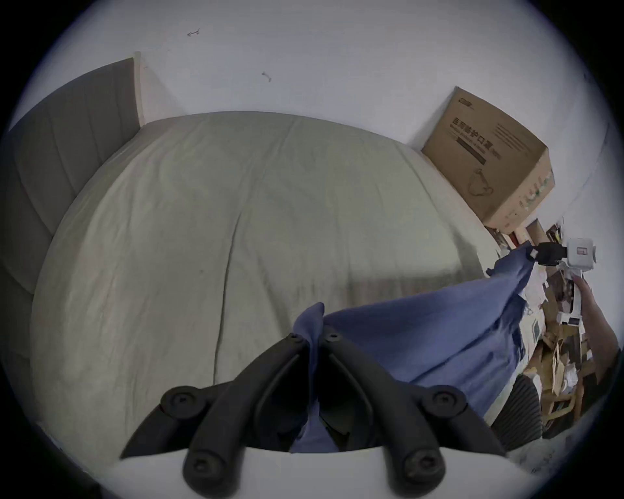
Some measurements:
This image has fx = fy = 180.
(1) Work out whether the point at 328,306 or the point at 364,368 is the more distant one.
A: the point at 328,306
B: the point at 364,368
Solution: A: the point at 328,306
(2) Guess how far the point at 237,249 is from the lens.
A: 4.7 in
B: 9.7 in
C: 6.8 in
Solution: B: 9.7 in
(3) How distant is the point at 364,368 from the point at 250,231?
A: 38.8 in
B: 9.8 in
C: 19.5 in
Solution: B: 9.8 in
